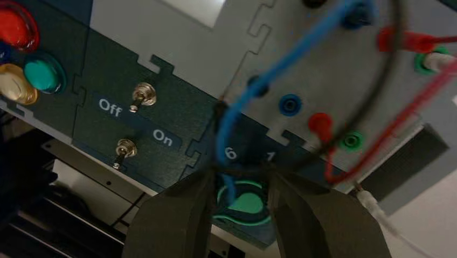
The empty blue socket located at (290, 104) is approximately 1.4 centimetres in width.
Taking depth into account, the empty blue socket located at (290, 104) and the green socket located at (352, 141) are 4.7 centimetres apart.
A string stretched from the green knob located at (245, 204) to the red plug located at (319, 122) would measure 7.5 centimetres.
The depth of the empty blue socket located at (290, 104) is 14.4 centimetres.
